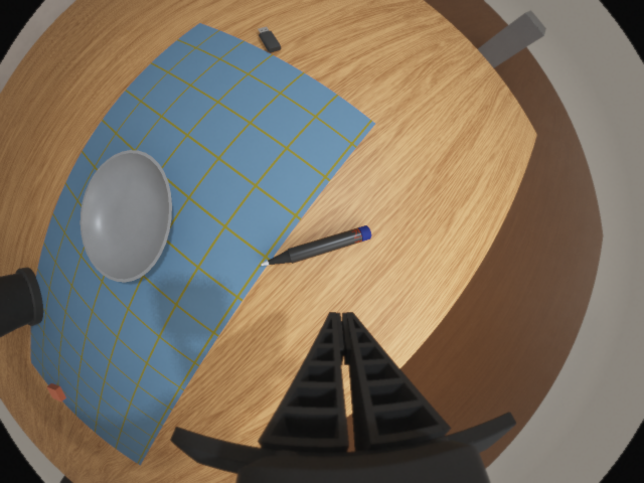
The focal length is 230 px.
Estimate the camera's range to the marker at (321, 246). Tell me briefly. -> 201 millimetres or so.
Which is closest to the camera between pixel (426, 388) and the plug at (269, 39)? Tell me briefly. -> The plug at (269, 39) is closer to the camera.
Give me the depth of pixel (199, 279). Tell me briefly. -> 194 millimetres or so.
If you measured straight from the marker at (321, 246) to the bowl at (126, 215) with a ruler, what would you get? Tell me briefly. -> ~204 millimetres
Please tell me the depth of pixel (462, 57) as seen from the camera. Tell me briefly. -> Estimated at 257 millimetres.
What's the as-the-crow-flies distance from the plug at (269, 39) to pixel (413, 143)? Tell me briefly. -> 213 millimetres or so.
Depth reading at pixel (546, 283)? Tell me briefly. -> About 1379 millimetres.
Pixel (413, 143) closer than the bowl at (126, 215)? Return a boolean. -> False
